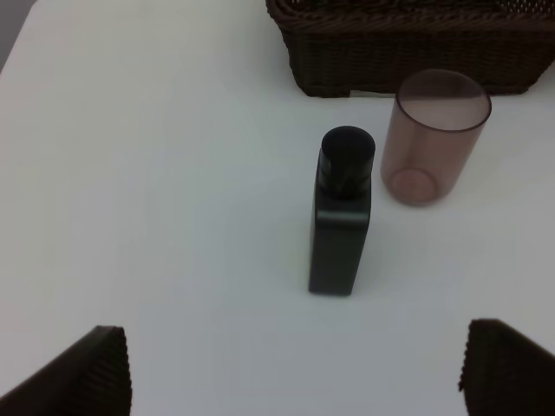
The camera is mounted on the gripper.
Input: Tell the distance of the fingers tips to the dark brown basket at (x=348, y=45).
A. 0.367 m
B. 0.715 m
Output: A.
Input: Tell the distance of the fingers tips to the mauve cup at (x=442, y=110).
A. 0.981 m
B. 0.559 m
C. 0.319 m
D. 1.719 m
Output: C.
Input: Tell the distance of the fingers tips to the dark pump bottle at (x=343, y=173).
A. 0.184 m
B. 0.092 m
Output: A.
